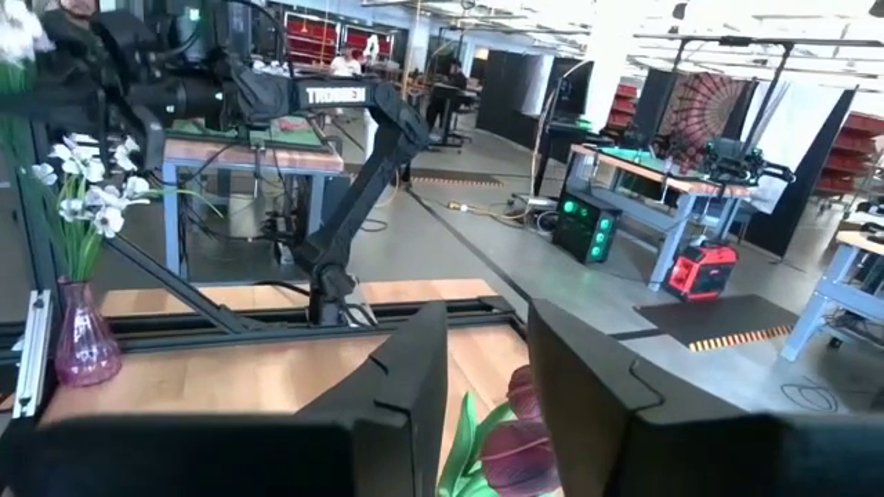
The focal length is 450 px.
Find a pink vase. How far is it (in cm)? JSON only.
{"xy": [80, 340], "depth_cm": 56.4}
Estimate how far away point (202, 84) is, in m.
0.489
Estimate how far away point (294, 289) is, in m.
0.856
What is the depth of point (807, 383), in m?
2.468
